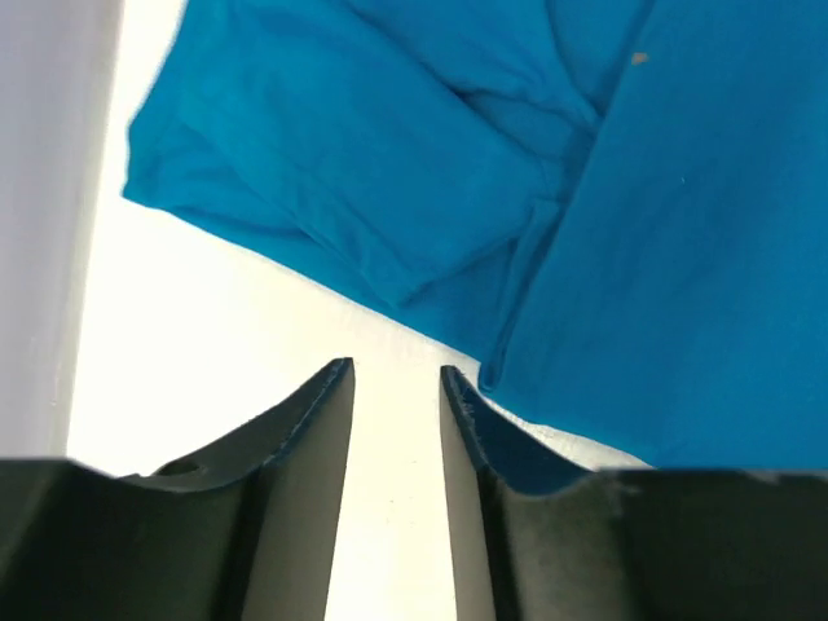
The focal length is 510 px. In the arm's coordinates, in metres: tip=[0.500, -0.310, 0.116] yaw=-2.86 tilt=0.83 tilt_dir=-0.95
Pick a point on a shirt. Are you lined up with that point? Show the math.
Shirt: at (519, 194)
Going straight down, the gripper lands at: (469, 334)
Error right in the image ≈ 0.021 m
Error up in the image ≈ 0.059 m
Image right, in the arm's axes = (cos(yaw), sin(yaw)) = (cos(-2.86), sin(-2.86)) = (-0.961, -0.278)
Image up, in the arm's axes = (-sin(yaw), cos(yaw)) = (0.278, -0.961)
Move = error right × image right + error up × image up = 0.021 × (-0.961, -0.278) + 0.059 × (0.278, -0.961) = (-0.004, -0.063) m
Goal = tip + move = (0.500, -0.310) + (-0.004, -0.063) = (0.496, -0.373) m
Distance to move = √((-0.004)² + (-0.063)²) = 0.063 m
Lined up (within 0.02 m)? 0.063 ≥ 0.02, so no
